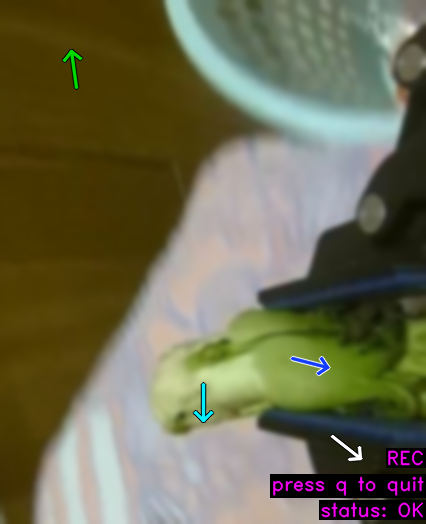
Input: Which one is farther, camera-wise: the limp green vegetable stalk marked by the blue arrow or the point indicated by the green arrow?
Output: point indicated by the green arrow
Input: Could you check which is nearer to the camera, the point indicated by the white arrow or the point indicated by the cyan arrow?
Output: point indicated by the white arrow
